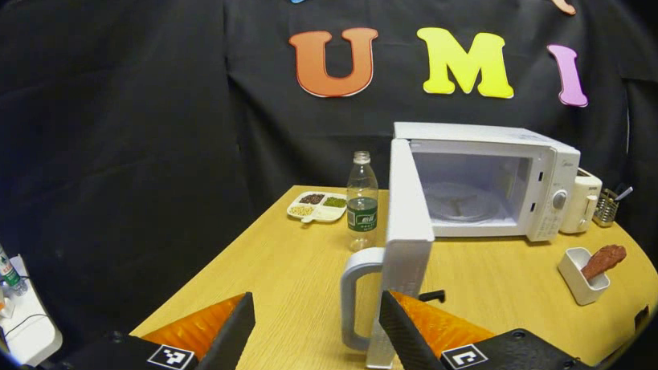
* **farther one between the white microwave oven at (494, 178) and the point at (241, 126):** The point at (241, 126)
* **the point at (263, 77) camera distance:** 0.79m
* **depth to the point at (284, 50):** 0.77m
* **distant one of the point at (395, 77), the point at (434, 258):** The point at (395, 77)
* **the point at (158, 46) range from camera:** 0.53m
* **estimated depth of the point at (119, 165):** 0.54m
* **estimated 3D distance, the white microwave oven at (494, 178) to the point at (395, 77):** 0.48m
